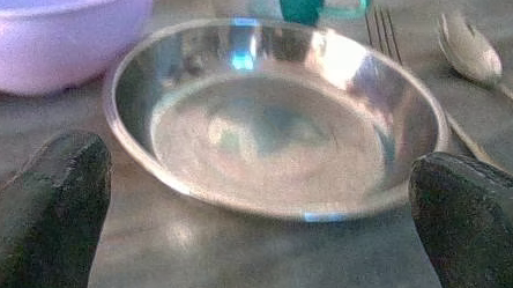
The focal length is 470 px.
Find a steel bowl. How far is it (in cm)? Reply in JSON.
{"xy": [274, 119], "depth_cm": 24.7}
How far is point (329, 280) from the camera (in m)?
0.176
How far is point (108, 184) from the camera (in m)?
0.099
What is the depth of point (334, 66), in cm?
27.1
